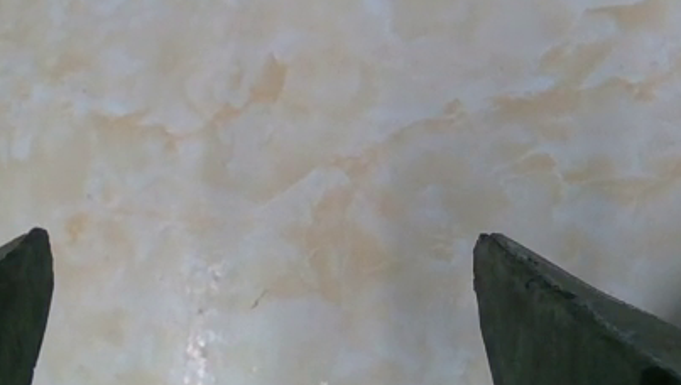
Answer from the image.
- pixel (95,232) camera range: 0.322 meters
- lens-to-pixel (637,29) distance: 0.256 meters
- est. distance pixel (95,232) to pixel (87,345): 0.049 meters
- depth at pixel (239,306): 0.293 meters
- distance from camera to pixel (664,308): 0.242 meters
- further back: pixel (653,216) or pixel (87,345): pixel (87,345)
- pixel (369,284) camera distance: 0.276 meters
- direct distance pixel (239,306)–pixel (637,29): 0.179 meters
